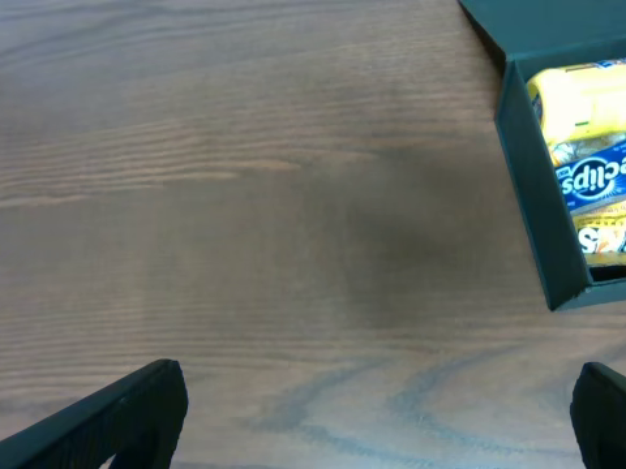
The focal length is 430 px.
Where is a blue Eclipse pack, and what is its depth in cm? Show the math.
Pixel: (613, 175)
Edge pixels: (600, 151), (616, 202)
Size in the image = sqrt((616 - 600)^2 + (202 - 151)^2) = 53 px
Actual size: about 4.1 cm
Distance from the camera = focal length * actual size / size in the image = 430 * 4.1 / 53 = 33.3 cm
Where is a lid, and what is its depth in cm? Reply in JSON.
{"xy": [530, 25], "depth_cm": 34.9}
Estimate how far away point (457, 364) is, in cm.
32.5
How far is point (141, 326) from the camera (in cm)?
36.8
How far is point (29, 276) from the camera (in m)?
0.40
